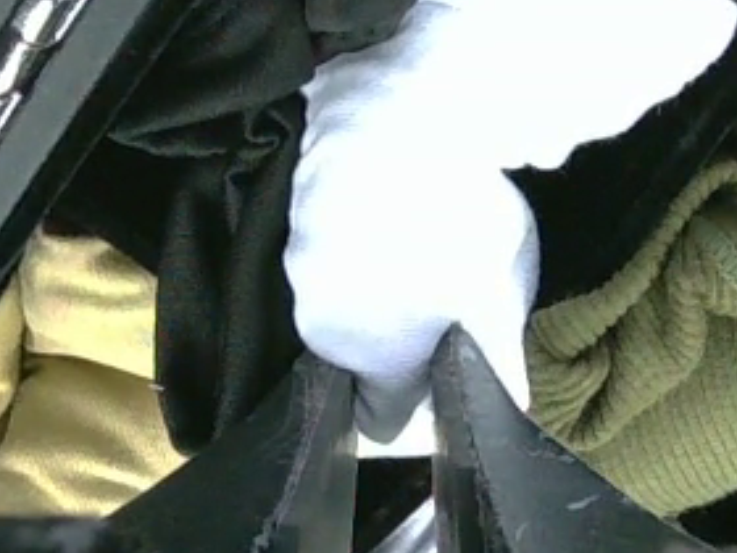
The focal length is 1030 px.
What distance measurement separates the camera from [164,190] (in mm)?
146

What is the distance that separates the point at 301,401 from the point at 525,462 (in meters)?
0.026

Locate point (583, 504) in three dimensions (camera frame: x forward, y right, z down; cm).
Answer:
(8.2, 1.7, 1.8)

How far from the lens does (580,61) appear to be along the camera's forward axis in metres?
0.121

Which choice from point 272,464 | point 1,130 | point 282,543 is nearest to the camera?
point 282,543

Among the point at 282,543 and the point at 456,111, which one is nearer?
the point at 282,543

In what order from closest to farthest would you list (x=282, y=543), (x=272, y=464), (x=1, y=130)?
(x=282, y=543), (x=272, y=464), (x=1, y=130)

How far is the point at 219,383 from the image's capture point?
14.1 centimetres

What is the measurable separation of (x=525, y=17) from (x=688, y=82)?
0.085 feet

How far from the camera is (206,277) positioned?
142 mm

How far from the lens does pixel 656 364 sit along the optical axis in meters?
0.143

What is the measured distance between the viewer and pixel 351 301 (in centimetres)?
12.9

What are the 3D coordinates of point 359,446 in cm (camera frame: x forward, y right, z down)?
(14.1, -0.1, 2.3)

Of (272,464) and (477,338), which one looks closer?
(272,464)

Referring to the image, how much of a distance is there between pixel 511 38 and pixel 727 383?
6.3 centimetres

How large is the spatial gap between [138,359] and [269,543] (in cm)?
10.3

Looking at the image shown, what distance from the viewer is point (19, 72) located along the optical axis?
0.113 metres

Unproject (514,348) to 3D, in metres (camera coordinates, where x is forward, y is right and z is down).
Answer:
(0.139, 0.020, 0.010)

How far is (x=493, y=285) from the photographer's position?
0.434 feet

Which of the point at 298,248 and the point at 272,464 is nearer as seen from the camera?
the point at 272,464

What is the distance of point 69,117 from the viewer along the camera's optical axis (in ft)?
0.386
